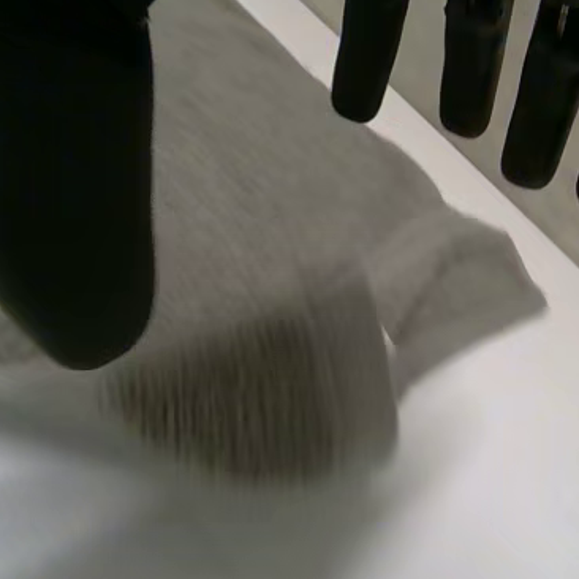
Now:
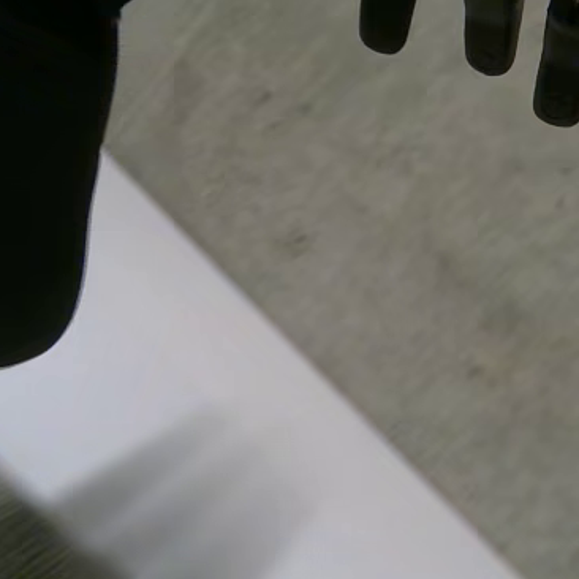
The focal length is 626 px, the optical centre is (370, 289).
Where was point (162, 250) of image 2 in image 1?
[471, 187]
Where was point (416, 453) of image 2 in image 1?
out of view
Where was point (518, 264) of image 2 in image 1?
out of view
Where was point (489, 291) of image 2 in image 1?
out of view
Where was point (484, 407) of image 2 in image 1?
out of view
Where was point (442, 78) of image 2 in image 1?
out of view
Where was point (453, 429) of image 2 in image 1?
out of view
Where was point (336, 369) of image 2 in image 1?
out of view
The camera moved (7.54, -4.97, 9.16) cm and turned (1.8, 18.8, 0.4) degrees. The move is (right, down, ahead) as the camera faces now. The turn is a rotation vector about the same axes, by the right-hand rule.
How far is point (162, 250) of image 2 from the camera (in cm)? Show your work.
Match in image 1: (471, 187)
Lens distortion: small
With the camera's turn undone = (471, 187) rotated by (-1.8, -18.8, -0.4) degrees = (263, 207)
Disparity in x = 263 - 162 = 101 px
Pixels from centre = 263 - 370 = -107 px
Depth = (focal length * move right - pixels from centre * move ahead) / disparity = (626 * 7.54 - (-107) * 9.16) / 101 = (4720.04 - (-980.12)) / 101 = 5700.16 / 101 = 56.4 cm
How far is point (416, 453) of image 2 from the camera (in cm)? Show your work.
Match in image 1: out of view, so can't triangulate
Depth ≈ 58.5 cm
